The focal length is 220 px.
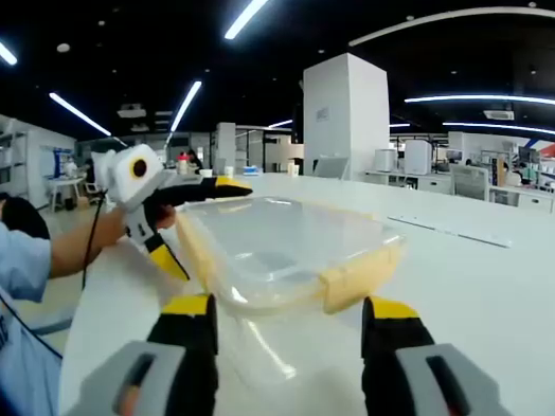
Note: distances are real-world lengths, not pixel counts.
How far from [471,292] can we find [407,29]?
3312 millimetres

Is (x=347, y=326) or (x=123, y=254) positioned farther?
(x=123, y=254)

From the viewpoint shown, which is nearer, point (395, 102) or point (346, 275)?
point (346, 275)

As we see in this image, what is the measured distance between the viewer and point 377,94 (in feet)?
9.748

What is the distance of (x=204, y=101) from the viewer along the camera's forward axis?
4796 mm

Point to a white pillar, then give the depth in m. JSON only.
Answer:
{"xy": [345, 119], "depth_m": 2.790}

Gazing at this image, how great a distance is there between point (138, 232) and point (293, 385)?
0.222 meters

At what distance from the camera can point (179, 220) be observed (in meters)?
0.184

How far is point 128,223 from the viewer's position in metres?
0.224

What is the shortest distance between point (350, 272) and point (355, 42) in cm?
353.7

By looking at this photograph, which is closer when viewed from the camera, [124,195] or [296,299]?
[296,299]

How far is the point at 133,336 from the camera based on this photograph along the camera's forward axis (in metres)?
0.130

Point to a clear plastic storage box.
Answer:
(283, 247)

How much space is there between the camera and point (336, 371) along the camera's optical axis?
112mm

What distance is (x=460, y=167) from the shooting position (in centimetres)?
152.3

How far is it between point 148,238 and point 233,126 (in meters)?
5.682

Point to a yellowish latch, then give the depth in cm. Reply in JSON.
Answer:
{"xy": [357, 282], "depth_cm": 10.0}

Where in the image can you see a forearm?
(76, 247)

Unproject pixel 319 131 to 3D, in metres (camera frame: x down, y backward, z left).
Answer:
(-1.158, -3.203, -0.628)

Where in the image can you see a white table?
(489, 284)

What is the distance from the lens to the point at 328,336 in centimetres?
14.7

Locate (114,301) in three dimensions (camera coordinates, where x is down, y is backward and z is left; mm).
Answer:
(96, -168, 167)
